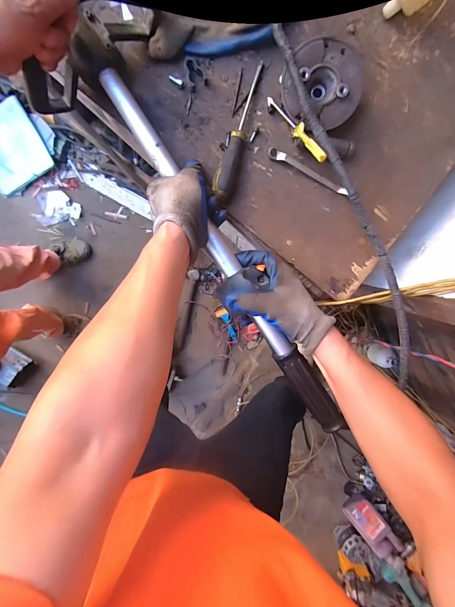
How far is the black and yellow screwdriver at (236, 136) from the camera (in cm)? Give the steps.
Opposite edges: (261, 61), (220, 206)
Real span across the view ≈ 20.4 cm
Span in the image = √((261 - 220)² + (206 - 61)²) = 151 px
Focal length ≈ 280 px
Distance = focal length × real span / span in the image = 280 × 20.4 / 151 = 37.8 cm
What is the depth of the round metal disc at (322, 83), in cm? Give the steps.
Opposite edges: (326, 36), (326, 131)
Real span across the view ≈ 12.6 cm
Span in the image = 131 - 36 = 95 px
Distance = focal length × real span / span in the image = 280 × 12.6 / 95 = 37.1 cm
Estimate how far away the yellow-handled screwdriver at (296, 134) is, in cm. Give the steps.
Opposite edges: (268, 96), (325, 160)
Real span across the view ≈ 11.3 cm
Span in the image = √((325 - 268)² + (160 - 96)²) = 86 px
Distance = focal length × real span / span in the image = 280 × 11.3 / 86 = 36.8 cm
